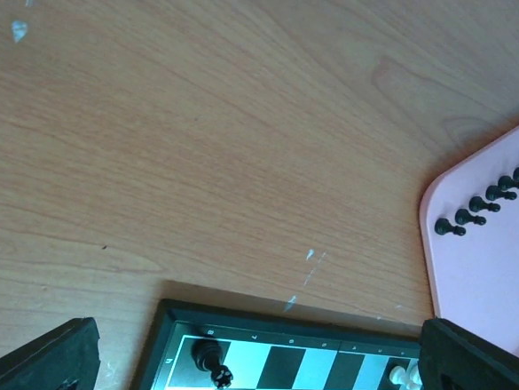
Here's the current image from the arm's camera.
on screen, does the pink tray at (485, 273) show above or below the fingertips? above
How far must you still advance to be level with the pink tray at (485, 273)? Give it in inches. 9.4
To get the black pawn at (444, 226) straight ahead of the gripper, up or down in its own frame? down
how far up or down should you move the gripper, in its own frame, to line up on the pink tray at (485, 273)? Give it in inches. 5.6 down
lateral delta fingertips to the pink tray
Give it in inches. 9.6 right
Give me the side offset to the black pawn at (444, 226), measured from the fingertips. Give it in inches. 6.5 right
